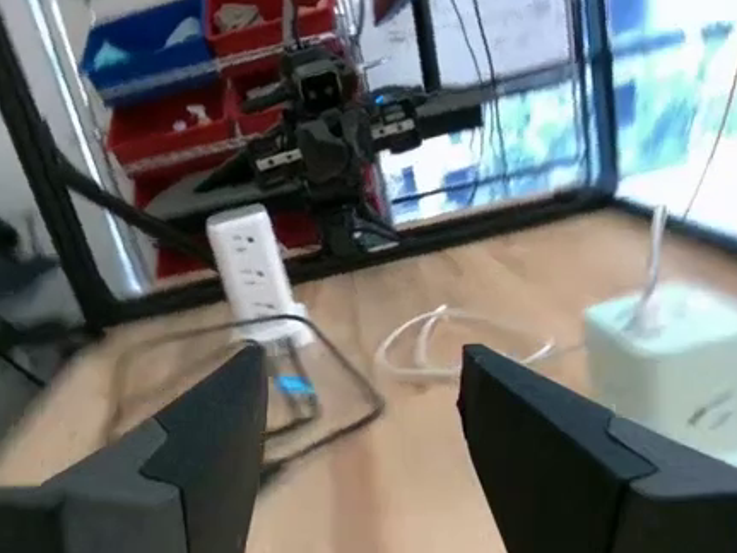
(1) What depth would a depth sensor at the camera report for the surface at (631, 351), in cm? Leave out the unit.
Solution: 29.6
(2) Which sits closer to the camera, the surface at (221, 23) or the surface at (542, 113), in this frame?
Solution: surface at (221, 23)
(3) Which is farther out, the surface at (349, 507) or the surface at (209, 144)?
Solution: surface at (209, 144)
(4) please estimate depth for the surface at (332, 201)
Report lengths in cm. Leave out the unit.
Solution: 75.5
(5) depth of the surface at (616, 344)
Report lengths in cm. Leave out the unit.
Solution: 30.8
